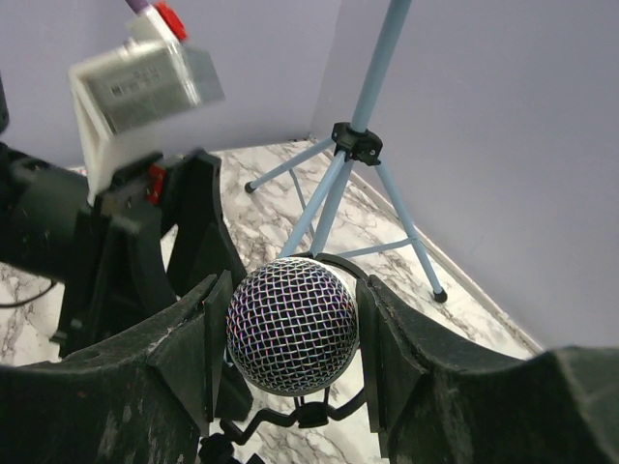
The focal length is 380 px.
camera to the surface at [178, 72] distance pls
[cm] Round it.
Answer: 14
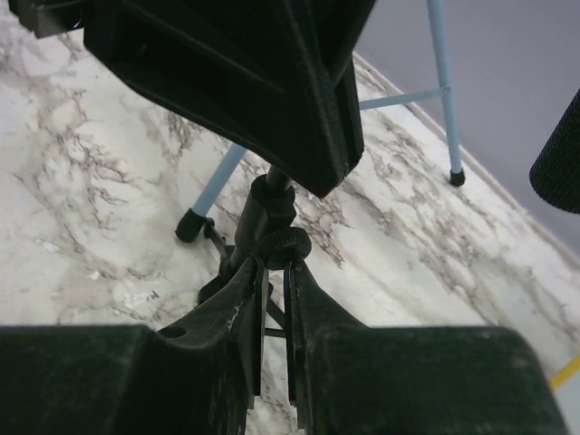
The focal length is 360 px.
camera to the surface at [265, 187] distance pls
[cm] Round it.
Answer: 14
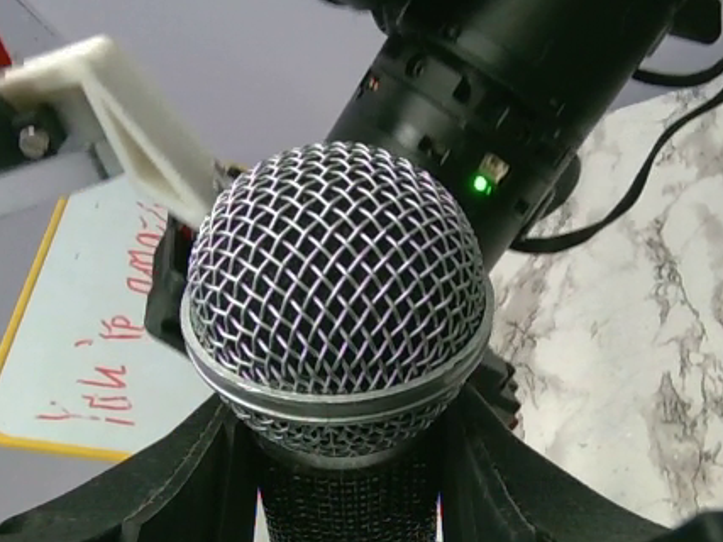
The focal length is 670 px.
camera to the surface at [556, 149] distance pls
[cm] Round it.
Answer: 16
